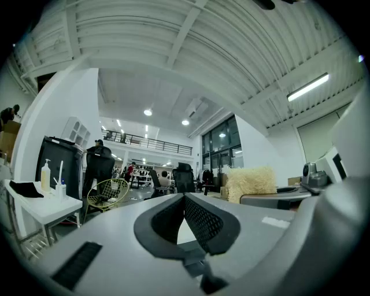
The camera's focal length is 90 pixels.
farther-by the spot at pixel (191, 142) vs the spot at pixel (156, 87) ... 3.61 metres.
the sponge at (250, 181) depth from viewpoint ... 0.11 metres.
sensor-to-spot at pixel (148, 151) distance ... 6.23 metres.
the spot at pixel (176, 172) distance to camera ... 1.53 metres.
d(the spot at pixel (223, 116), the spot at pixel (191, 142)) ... 3.75 metres.
